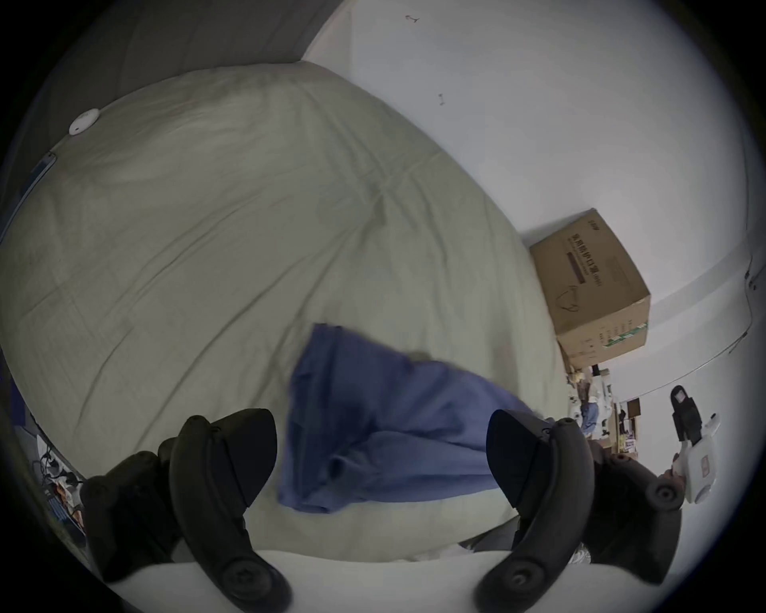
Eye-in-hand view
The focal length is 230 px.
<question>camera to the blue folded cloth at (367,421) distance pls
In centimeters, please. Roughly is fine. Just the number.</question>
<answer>18</answer>
